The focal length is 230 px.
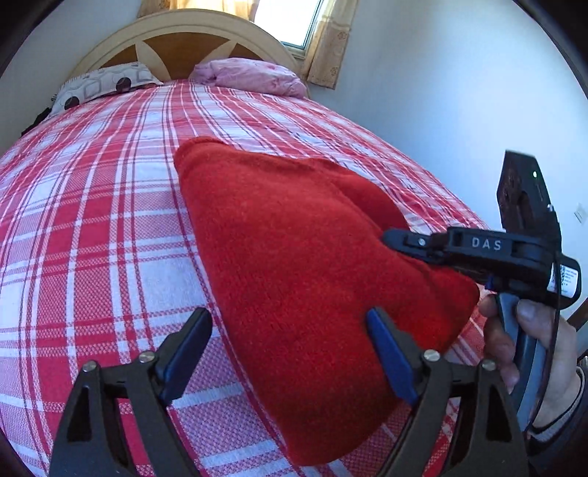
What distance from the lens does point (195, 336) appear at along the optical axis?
8.7 centimetres

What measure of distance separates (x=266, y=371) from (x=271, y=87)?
3.994 feet

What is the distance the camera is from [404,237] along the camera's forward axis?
0.565 ft

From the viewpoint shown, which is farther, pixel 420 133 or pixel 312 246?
pixel 420 133

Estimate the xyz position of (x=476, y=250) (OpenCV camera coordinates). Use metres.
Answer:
(0.119, 0.000, 0.104)

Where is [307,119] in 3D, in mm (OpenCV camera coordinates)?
(64, -414, 624)

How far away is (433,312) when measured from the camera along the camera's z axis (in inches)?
5.09

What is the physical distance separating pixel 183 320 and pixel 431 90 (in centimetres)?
186.3

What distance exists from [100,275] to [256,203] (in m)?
0.133

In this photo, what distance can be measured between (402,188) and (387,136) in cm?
146.7

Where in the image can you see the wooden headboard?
[184, 37]

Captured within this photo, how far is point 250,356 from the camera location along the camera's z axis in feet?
0.329

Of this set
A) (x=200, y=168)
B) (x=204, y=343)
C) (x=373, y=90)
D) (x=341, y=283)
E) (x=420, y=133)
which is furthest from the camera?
(x=373, y=90)

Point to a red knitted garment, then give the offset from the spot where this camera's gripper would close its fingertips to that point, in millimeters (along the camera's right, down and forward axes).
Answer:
(294,264), offset (4, -27, -9)

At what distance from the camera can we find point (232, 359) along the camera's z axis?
0.399ft

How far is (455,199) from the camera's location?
1.822 feet

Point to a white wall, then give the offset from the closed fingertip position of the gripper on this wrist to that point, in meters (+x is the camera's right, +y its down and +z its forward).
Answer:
(441,92), offset (1.066, -1.130, 0.847)

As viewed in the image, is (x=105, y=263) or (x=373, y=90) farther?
(x=373, y=90)

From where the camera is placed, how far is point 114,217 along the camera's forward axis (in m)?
0.167

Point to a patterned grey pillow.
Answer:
(99,86)

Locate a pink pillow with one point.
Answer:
[254, 75]

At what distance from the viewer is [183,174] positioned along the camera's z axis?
19.3 cm
